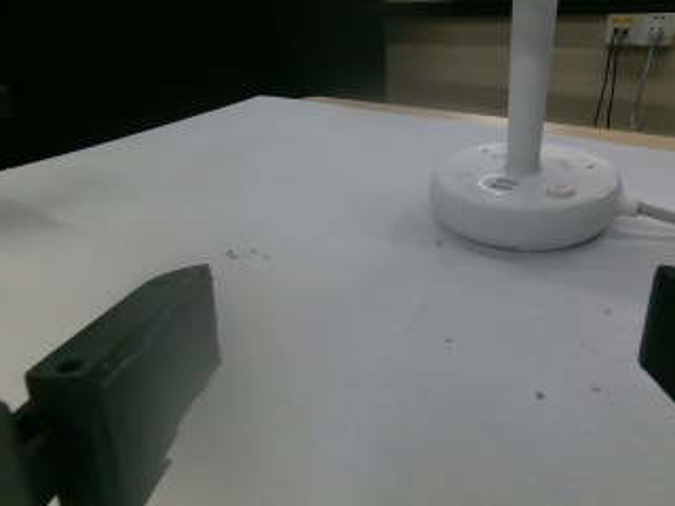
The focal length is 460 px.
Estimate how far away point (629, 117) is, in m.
1.365
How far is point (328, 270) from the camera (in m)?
0.264
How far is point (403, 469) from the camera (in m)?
0.156
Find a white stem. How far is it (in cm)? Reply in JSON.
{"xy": [526, 24], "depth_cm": 24.2}
